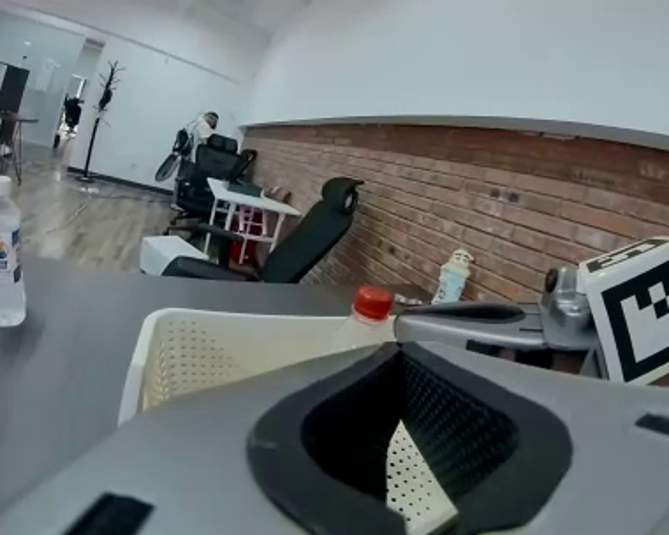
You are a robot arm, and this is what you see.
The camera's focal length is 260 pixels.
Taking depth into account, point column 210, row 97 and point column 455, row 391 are 200.4 inches apart.
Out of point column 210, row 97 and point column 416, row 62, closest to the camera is point column 416, row 62.
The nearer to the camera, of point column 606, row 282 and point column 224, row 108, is point column 606, row 282.
